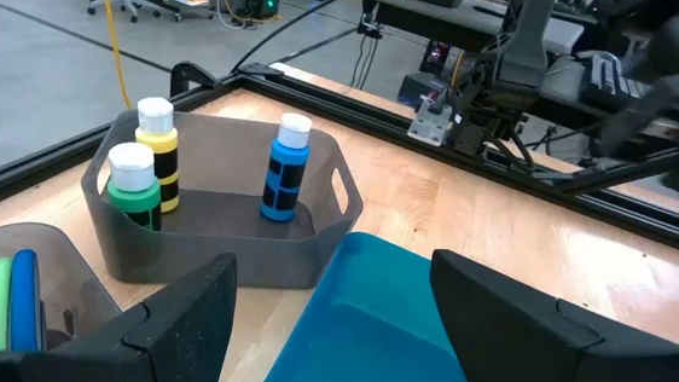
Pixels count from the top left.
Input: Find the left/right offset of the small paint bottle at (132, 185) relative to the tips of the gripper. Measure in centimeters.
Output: Left 11.6 cm.
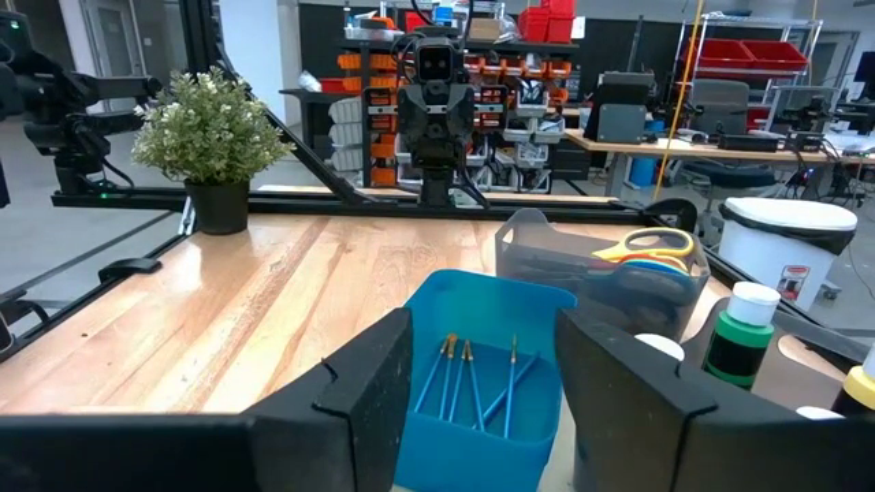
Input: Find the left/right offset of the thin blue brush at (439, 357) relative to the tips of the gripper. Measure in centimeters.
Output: Left 1.1 cm.
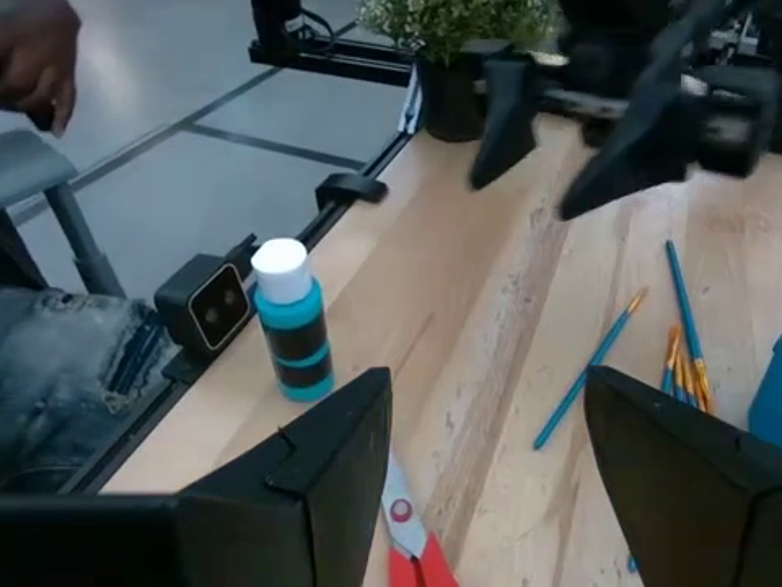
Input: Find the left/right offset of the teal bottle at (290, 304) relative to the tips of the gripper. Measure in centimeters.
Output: Left 8.4 cm.
